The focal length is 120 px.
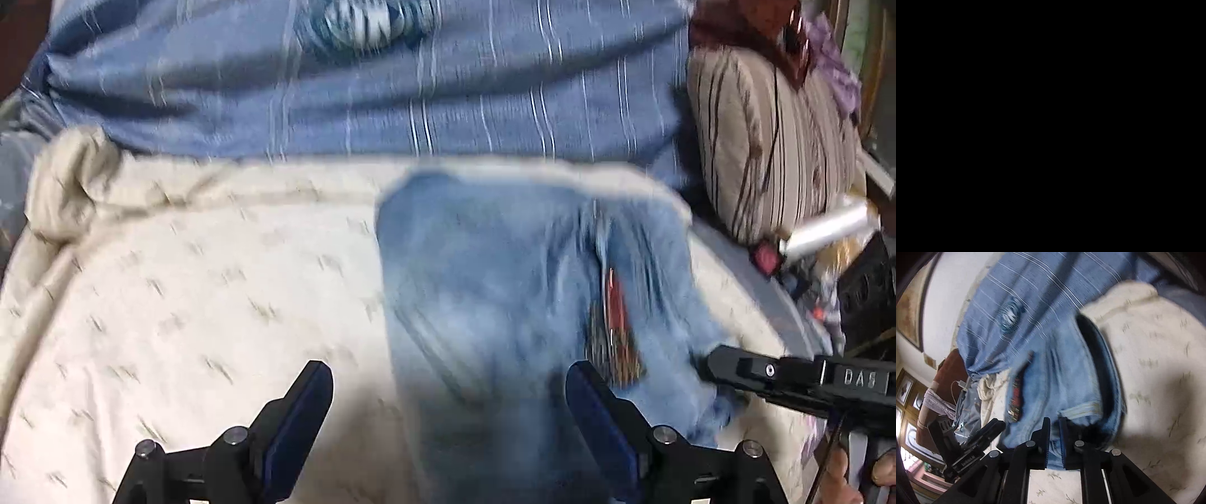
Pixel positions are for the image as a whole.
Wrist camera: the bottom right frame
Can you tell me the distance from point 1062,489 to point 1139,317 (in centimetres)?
29.9

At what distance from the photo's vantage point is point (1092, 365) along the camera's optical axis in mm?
122

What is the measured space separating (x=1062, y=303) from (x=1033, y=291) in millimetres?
117

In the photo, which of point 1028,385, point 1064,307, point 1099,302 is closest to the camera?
point 1028,385

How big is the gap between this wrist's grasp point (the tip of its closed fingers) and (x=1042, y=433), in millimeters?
34

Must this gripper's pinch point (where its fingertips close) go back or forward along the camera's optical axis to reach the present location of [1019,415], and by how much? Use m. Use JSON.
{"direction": "forward", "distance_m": 0.048}

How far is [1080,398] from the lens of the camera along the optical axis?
4.65 inches

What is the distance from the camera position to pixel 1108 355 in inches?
5.72

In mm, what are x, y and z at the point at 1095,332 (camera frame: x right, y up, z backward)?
(63, 83, -156)

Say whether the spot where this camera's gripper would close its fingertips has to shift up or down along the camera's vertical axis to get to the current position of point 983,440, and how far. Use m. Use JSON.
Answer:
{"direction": "down", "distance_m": 0.044}

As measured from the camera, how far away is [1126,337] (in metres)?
0.14

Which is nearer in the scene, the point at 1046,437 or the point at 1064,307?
the point at 1046,437

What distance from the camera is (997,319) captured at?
421mm

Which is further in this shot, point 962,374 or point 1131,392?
point 962,374

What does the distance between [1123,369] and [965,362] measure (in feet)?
2.61

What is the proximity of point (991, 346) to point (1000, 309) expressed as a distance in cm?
18.3

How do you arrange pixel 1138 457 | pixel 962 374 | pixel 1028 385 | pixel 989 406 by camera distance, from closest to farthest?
pixel 1138 457 → pixel 1028 385 → pixel 989 406 → pixel 962 374

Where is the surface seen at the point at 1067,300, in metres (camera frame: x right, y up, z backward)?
(0.045, 0.266, -0.286)

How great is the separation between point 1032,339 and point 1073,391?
34.6 centimetres

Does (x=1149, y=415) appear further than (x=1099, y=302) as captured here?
No

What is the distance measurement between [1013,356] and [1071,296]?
344mm

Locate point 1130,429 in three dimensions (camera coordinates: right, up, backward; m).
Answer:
(0.082, -0.043, -0.101)

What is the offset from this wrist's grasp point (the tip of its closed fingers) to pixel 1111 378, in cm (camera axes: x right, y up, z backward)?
(6.9, 4.9, -0.2)

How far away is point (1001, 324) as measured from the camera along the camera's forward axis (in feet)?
1.37

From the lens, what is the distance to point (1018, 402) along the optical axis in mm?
180

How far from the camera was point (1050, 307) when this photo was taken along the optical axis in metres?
0.33

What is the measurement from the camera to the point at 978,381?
645 millimetres
